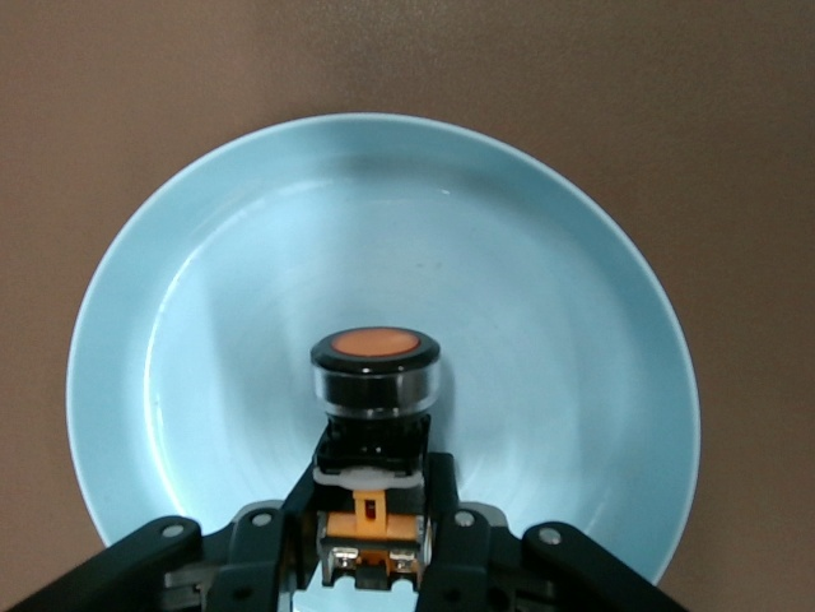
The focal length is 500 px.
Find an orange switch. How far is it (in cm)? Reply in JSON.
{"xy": [373, 406], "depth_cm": 11.8}
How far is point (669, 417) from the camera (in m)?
0.135
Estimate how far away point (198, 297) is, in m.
0.152
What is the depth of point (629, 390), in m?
0.140
